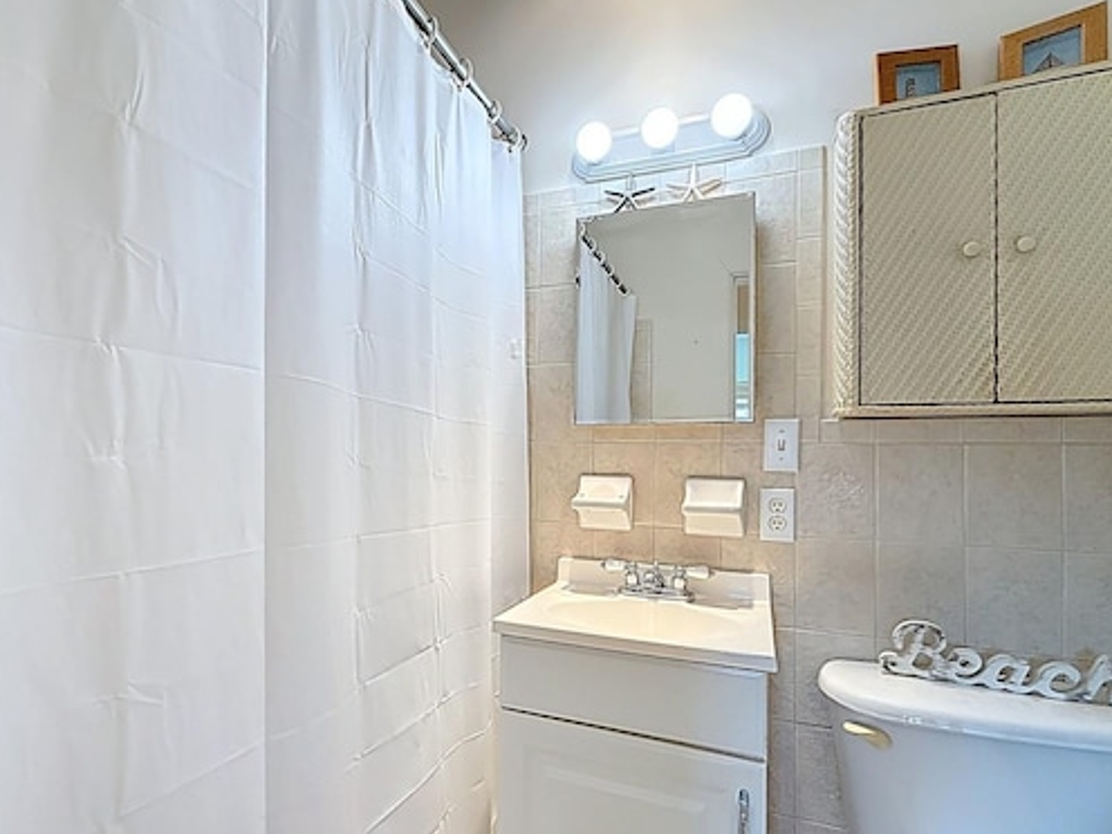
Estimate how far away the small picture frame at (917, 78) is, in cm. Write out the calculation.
Edges: (875, 80), (960, 71)
True span ≈ 17.3 cm
Span in the image = sqrt((960 - 875)^2 + (80 - 71)^2) = 85 px
Focal length ≈ 670 px
Depth = focal length * true span / span in the image = 670 * 17.3 / 85 = 136.4 cm
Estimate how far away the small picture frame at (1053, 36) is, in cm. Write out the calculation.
Edges: (998, 52), (1108, 30)
True span ≈ 21.0 cm
Span in the image = sqrt((1108 - 998)^2 + (52 - 30)^2) = 112 px
Depth = focal length * true span / span in the image = 670 * 21.0 / 112 = 125.6 cm
